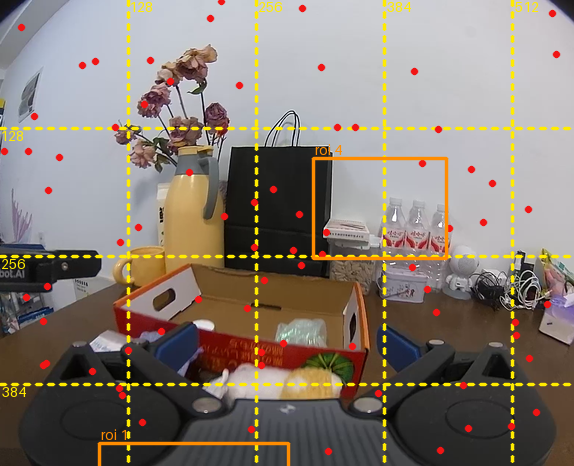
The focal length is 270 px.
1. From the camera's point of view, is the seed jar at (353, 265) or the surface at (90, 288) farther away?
The surface at (90, 288)
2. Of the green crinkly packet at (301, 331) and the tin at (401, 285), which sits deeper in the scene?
The tin
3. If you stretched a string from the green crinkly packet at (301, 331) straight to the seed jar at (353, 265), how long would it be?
About 331 mm
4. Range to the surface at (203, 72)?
About 478 mm
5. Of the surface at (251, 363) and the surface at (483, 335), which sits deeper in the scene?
The surface at (483, 335)
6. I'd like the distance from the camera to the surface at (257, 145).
About 754 mm
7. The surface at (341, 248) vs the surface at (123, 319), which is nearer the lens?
The surface at (123, 319)
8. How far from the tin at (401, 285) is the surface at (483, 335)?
About 223 mm
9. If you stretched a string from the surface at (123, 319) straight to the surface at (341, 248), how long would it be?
About 460 mm
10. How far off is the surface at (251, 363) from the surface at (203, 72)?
About 535 mm
